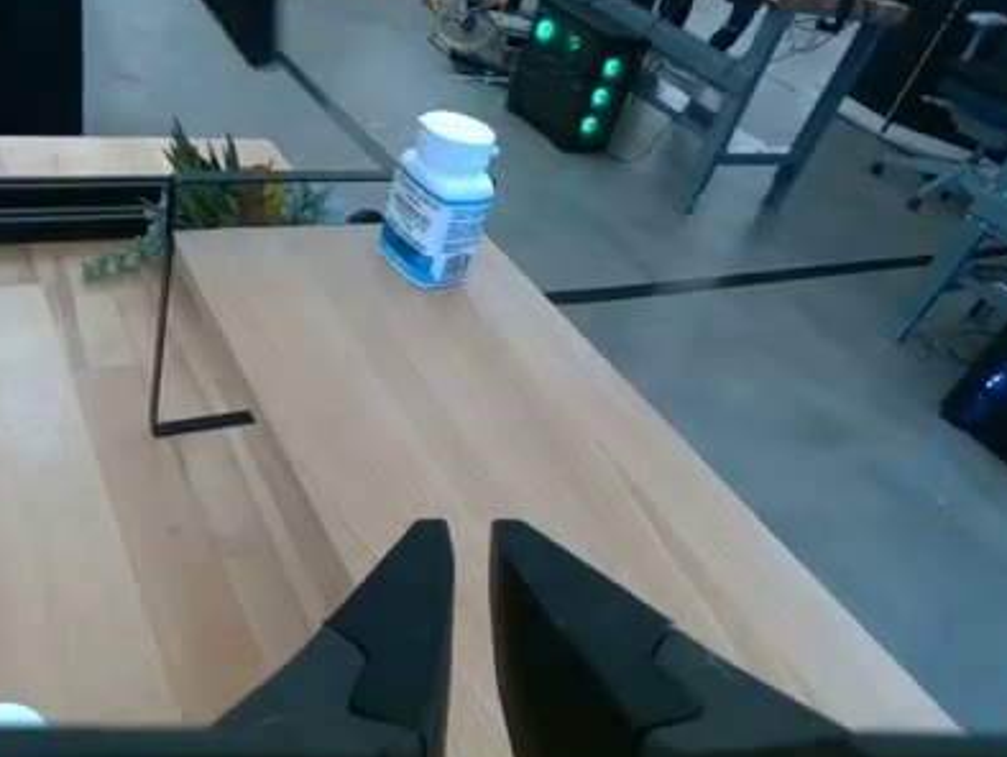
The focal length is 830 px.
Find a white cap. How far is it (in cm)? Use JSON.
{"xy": [456, 144], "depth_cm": 41.5}
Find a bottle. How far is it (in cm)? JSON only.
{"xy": [440, 200], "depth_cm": 42.6}
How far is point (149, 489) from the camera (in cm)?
50.1
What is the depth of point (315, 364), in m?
0.387
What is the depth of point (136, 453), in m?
0.522
